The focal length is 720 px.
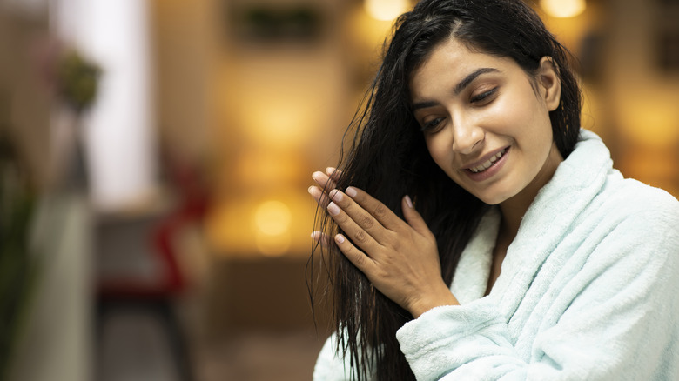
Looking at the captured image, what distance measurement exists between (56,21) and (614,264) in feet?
12.0

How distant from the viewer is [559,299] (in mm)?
912

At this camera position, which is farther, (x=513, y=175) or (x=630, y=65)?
(x=630, y=65)

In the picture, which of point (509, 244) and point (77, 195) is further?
point (77, 195)

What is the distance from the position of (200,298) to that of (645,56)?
3587 millimetres

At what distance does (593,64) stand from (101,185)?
3479 millimetres

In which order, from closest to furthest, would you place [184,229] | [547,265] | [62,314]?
[547,265] < [62,314] < [184,229]

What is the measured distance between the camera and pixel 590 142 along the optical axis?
105cm

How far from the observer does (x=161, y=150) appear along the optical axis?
5105 millimetres

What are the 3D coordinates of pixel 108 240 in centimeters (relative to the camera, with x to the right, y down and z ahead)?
(-115, 25, 357)

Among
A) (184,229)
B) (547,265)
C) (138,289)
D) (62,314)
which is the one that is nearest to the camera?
(547,265)

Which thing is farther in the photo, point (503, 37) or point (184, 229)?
point (184, 229)

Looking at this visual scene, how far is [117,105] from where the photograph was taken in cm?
445

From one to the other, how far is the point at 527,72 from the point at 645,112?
4559mm

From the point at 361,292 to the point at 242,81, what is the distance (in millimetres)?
4806

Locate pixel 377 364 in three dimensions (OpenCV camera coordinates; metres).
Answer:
(0.06, 0.27, 1.12)

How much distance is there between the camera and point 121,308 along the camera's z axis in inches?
118

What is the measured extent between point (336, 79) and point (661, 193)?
4.68 meters

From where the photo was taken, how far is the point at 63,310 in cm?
250

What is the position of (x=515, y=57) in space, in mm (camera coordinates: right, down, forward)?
(240, -181, 977)

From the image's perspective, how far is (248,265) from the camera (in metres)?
5.27

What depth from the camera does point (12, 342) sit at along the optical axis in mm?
2209

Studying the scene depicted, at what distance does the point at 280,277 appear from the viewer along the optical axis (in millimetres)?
5262
